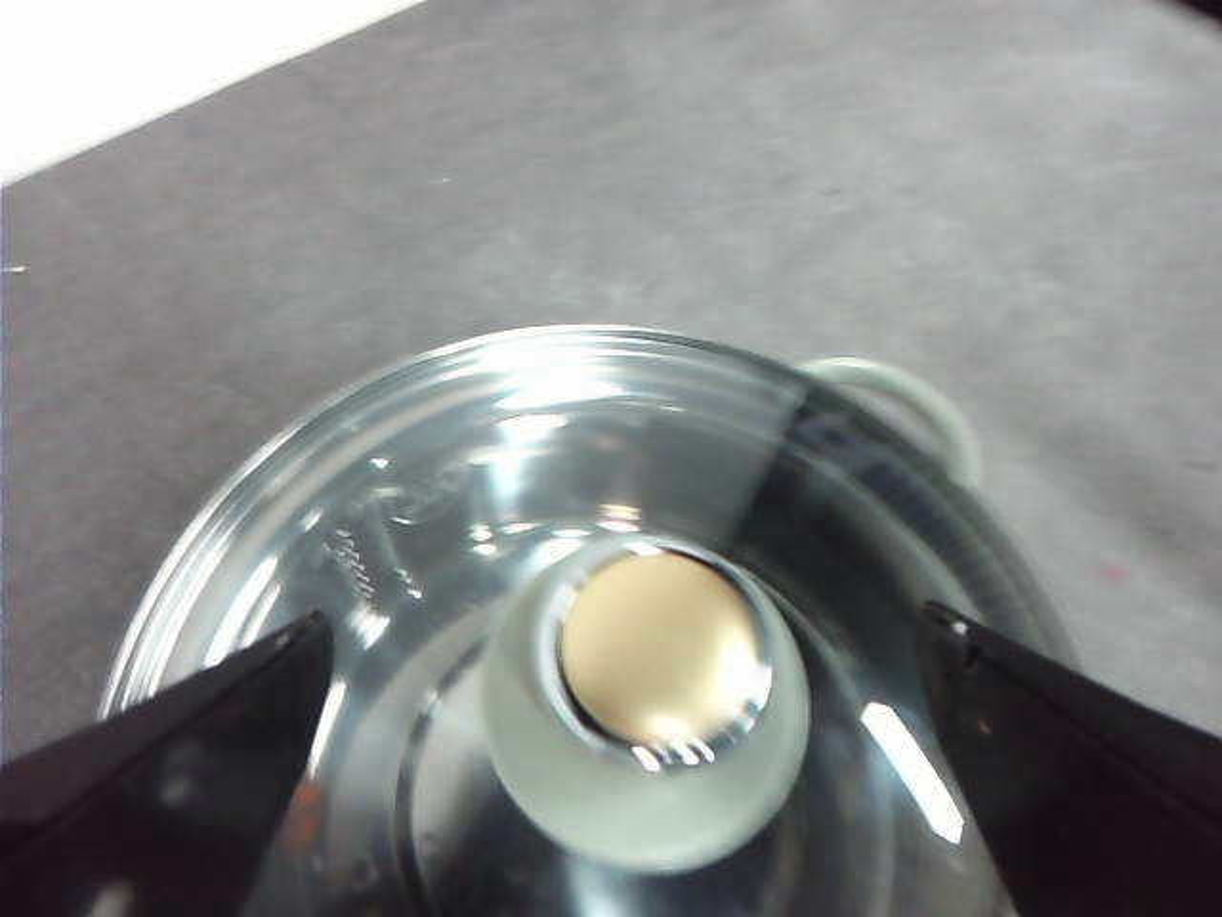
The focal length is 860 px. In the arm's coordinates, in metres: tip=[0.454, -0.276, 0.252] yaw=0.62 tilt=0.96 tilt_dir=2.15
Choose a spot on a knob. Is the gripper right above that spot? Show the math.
Knob: pixel (648, 719)
Going straight down, the gripper lands at: (612, 714)
Offset right in the image ≈ 0.007 m
Offset up in the image ≈ -0.001 m
Image right, in the arm's axes = (cos(yaw), sin(yaw)) = (cos(0.62), sin(0.62)) = (0.814, 0.581)
Image up, in the arm's axes = (-sin(yaw), cos(yaw)) = (-0.581, 0.814)
Move = offset right · image right + offset up · image up = 0.007 · (0.814, 0.581) + (-0.001) · (-0.581, 0.814) = (0.006, 0.003) m
Target = tip + move = (0.454, -0.276) + (0.006, 0.003) = (0.460, -0.273) m
Length of the move = √(0.006² + 0.003²) = 0.007 m
Lined up (within 0.02 m)? 0.007 < 0.02, so yes
